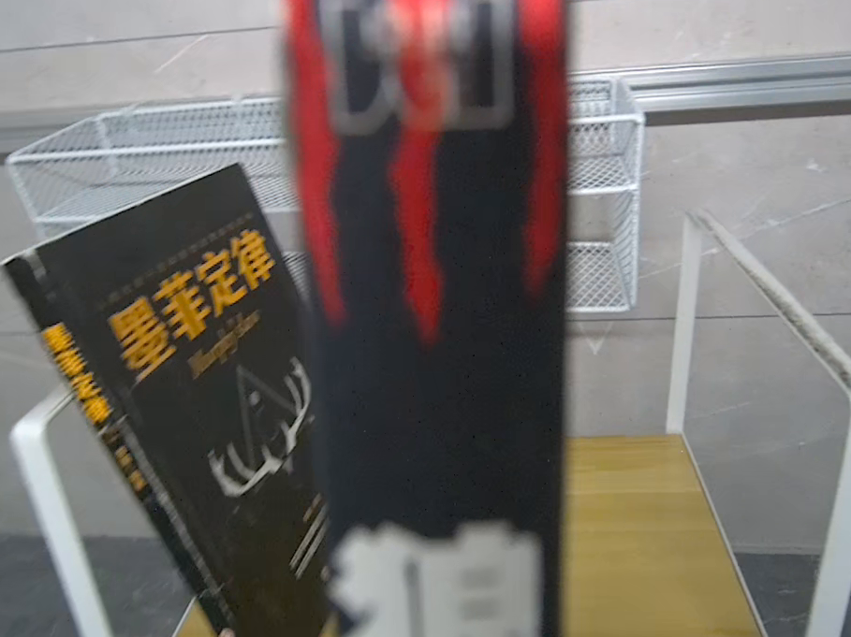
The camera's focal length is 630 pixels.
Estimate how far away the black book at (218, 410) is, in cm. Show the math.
Actual size ≈ 21.1 cm
Edge pixels: (119, 211), (324, 620)
Size in the image = √((324 - 119)² + (620 - 211)²) = 457 px
Depth = focal length × actual size / size in the image = 630 × 21.1 / 457 = 29.1 cm
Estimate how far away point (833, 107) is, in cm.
48.7
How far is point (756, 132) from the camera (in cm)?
50.0
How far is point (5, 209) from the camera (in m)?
0.60
